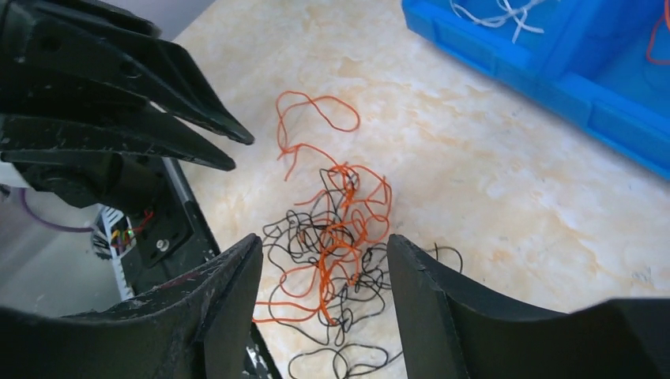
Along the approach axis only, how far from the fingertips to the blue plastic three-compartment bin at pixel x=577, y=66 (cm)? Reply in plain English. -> Around 14.6 centimeters forward.
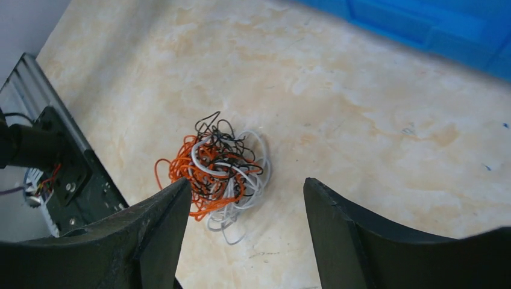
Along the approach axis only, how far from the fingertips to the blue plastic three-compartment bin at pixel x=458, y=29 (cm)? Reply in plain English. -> Around 8.6 centimeters forward.
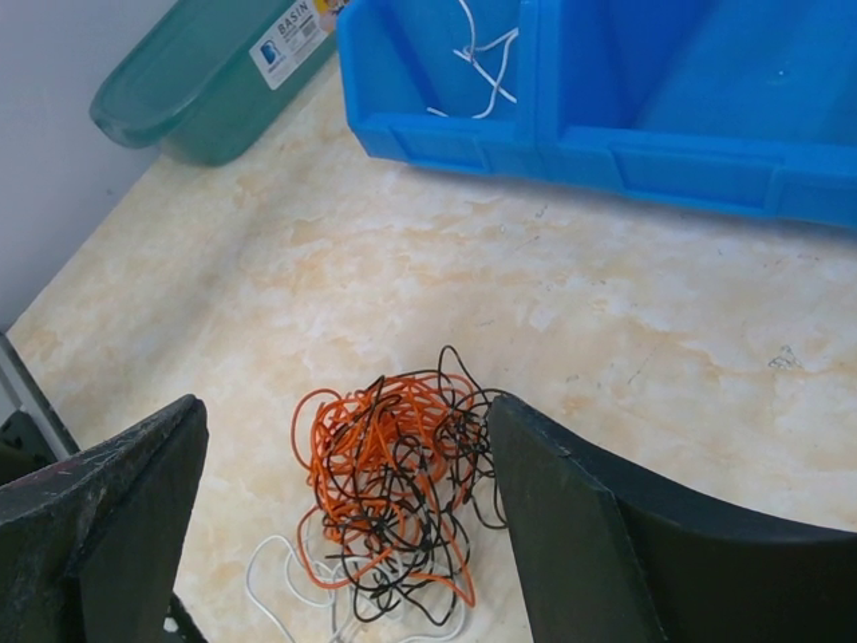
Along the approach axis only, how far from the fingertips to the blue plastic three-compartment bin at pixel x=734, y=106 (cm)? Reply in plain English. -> Around 22.0 centimeters forward.
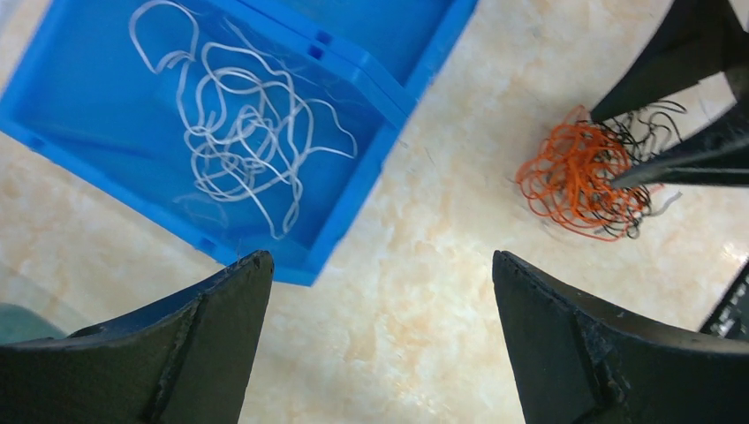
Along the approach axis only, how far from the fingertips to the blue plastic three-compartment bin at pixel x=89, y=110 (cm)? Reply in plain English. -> Around 17.2 centimeters forward.
